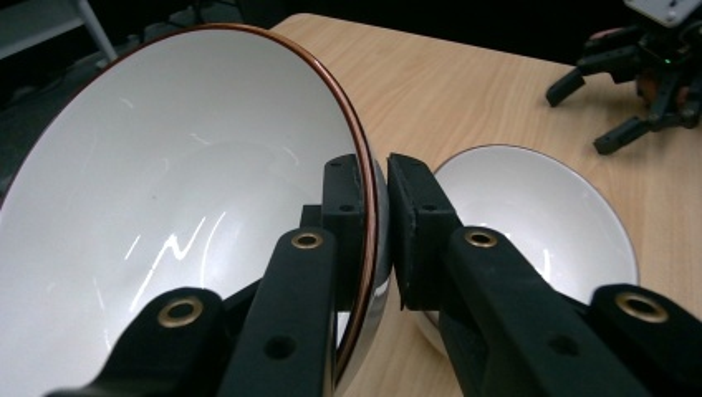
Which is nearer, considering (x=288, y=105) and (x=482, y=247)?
(x=482, y=247)

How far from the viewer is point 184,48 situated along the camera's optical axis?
15.8cm

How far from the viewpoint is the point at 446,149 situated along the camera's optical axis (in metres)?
0.371

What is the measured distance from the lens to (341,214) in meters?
0.085

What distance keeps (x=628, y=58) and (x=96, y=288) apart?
1.560 ft

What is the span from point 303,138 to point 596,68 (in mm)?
369

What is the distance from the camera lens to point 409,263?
8.6cm

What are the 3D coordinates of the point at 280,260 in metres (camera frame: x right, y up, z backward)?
(-0.014, -0.012, -0.071)

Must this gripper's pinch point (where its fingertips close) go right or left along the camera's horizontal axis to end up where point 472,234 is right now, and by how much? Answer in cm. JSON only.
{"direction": "right", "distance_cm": 2.2}

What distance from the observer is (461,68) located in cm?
47.6

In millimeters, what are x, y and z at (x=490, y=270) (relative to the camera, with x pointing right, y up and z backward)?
(26, -14, -68)

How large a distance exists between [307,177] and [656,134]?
403 mm

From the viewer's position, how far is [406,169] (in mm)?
111

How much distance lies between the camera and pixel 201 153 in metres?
0.185

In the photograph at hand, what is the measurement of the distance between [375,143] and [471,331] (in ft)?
1.056

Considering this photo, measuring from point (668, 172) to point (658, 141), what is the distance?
0.163 ft

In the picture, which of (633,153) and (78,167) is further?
(633,153)

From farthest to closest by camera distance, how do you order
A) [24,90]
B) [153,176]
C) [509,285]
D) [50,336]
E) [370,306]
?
[24,90] > [153,176] > [50,336] > [370,306] > [509,285]

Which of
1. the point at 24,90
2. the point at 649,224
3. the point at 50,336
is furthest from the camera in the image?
the point at 24,90

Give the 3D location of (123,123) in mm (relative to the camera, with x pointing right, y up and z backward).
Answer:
(-109, 36, -171)

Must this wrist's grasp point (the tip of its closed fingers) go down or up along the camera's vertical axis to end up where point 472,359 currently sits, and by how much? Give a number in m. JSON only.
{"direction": "down", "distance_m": 0.036}

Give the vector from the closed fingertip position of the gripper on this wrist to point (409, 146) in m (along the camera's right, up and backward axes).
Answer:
(0.056, 0.050, -0.268)

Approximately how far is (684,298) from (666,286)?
0.039 ft

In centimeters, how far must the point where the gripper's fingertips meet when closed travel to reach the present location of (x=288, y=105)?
7.5

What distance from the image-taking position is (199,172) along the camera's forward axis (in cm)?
18.7

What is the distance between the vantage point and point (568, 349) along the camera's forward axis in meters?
0.053

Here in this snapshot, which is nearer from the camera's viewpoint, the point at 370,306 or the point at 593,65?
the point at 370,306
